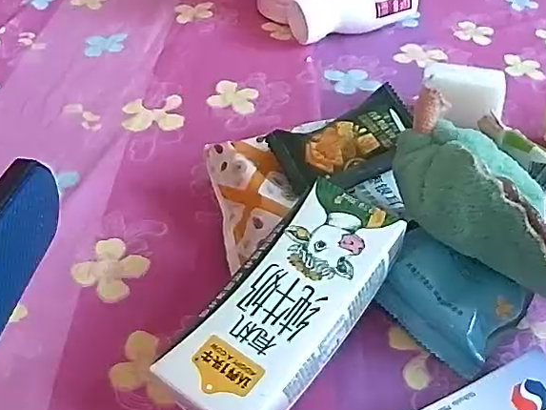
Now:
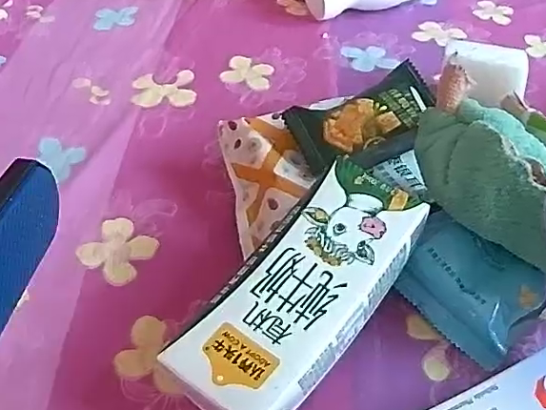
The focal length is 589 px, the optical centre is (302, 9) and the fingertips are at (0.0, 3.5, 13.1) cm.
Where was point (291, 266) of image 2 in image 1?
[274, 281]
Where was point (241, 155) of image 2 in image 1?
[227, 178]
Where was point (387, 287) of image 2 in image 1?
[367, 300]
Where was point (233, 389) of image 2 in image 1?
[222, 397]
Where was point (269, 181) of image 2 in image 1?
[254, 202]
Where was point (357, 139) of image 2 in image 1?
[338, 160]
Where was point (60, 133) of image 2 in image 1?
[53, 158]
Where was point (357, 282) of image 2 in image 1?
[338, 296]
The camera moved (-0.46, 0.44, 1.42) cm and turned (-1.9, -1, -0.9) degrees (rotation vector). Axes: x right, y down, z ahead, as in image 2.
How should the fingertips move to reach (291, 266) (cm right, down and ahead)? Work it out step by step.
In image 1: (274, 281)
Lens distortion: too large to triangulate
Depth by eye ~ 21.4 cm
Right of the camera ~ -0.5 cm
Down from the camera ~ 10.0 cm
From the fingertips = (right, down, depth) - fingertips = (-0.5, 10.0, 21.4) - (0.0, 3.5, 13.1) = (-0.5, 6.5, 8.3) cm
Would the fingertips close on that exact spot? no
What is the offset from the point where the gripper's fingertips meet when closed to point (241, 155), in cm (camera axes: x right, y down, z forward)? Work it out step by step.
In image 1: (227, 178)
Lens distortion: small
Without the rotation = (227, 178) rotated by (1.9, 1, 0.9) degrees = (236, 156)
Disparity in x = 236 - 241 = -5 px, too small to triangulate
Depth by eye ~ 29.7 cm
Right of the camera ~ -3.2 cm
Down from the camera ~ 7.6 cm
From the fingertips = (right, down, depth) - fingertips = (-3.2, 7.6, 29.7) - (0.0, 3.5, 13.1) = (-3.2, 4.1, 16.6) cm
Would the fingertips close on that exact spot? no
